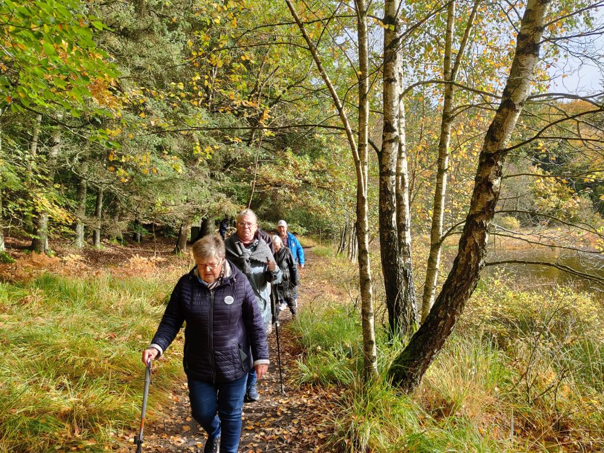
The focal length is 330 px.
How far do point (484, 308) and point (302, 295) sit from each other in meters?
5.23

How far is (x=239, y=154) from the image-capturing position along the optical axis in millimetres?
12094

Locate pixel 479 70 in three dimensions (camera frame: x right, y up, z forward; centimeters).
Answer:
(339, 297, 625)

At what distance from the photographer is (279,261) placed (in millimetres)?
5441

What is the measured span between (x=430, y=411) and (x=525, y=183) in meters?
5.47

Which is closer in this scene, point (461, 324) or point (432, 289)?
point (432, 289)

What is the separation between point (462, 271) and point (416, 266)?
23.7ft

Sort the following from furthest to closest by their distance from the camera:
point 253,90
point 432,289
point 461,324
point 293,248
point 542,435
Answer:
point 253,90, point 293,248, point 461,324, point 432,289, point 542,435

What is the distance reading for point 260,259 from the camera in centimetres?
377

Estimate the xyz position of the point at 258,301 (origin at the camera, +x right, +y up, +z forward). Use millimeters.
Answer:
(-500, -859, 3750)

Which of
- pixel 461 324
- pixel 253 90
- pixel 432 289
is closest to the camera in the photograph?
pixel 432 289

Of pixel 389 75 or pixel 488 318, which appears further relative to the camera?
pixel 488 318

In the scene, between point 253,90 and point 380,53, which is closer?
point 380,53

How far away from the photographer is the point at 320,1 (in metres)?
3.66

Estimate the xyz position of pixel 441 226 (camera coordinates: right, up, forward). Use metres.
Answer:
(2.11, 0.00, 4.96)

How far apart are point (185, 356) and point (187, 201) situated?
939 cm

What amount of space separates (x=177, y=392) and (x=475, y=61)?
708 cm

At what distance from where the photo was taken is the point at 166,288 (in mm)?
6879

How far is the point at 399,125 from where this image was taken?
4.84 m

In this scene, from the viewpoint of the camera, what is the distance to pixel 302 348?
5.13m

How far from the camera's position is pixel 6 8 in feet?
9.96

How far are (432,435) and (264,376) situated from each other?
2.54 m

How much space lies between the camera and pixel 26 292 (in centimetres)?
551
